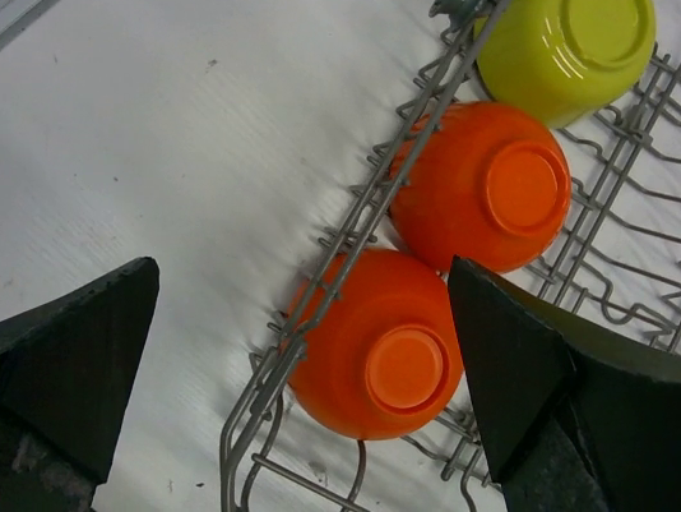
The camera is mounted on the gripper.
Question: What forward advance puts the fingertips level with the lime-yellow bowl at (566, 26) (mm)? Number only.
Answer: 172

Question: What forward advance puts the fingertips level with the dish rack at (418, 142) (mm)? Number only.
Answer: 91

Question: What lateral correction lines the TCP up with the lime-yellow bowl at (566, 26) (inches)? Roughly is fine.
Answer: 6 right

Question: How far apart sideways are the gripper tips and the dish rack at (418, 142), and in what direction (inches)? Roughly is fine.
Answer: 2 right

